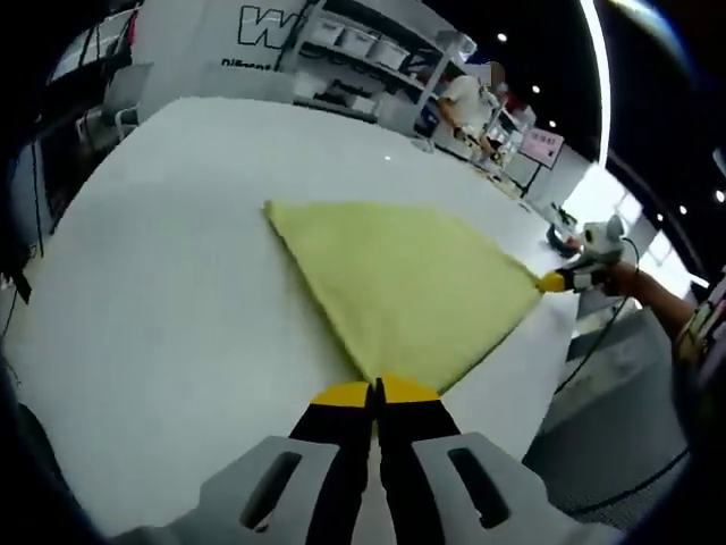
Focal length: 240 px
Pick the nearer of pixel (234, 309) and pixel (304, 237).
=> pixel (234, 309)
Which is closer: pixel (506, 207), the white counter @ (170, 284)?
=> the white counter @ (170, 284)
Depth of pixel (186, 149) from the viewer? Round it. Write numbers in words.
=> ten inches
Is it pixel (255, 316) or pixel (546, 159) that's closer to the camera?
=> pixel (255, 316)
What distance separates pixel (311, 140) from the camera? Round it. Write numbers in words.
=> eighteen inches
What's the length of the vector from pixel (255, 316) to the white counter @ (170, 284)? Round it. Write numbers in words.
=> three inches
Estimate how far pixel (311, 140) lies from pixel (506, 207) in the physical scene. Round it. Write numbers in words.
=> thirty-one inches
